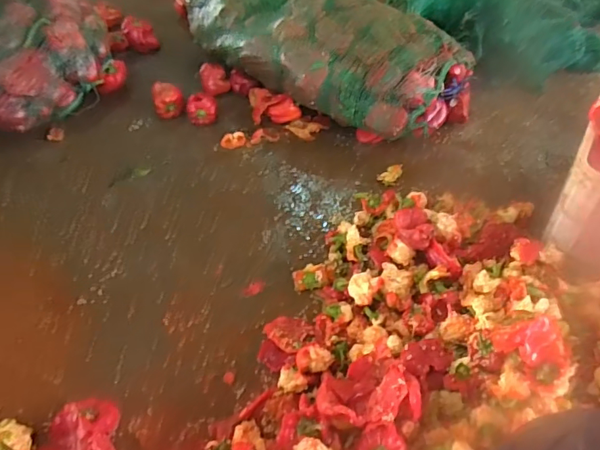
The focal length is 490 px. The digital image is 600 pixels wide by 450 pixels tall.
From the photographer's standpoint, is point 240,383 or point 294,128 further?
point 294,128

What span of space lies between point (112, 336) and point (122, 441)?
0.628ft

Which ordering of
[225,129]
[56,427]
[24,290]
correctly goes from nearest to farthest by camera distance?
[56,427]
[24,290]
[225,129]

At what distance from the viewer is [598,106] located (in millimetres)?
779

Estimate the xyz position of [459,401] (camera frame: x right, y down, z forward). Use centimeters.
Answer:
(25.0, 27.5, 74.2)

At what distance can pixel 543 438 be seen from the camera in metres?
0.365

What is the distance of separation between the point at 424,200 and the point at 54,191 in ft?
2.621

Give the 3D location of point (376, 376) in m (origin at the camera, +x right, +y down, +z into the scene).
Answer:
(0.123, 0.238, 0.770)

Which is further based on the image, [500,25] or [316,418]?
[500,25]

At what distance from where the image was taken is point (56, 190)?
118.0 centimetres

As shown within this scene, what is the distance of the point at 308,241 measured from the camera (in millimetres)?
1043

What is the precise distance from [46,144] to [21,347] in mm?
535

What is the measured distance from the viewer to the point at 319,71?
3.749 feet

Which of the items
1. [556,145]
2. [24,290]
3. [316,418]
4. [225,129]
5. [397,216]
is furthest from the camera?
[225,129]

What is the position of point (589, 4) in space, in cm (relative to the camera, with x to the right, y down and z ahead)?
(98.3, -75.4, 150.1)

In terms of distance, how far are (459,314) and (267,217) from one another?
0.473 m

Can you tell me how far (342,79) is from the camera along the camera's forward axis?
112.4cm

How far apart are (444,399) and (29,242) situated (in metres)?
0.860

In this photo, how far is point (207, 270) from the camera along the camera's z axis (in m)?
1.010

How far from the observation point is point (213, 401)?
2.742 feet

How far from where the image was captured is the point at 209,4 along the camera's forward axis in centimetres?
134.0

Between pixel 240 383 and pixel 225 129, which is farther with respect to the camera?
pixel 225 129

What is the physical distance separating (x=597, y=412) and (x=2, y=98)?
4.324 ft
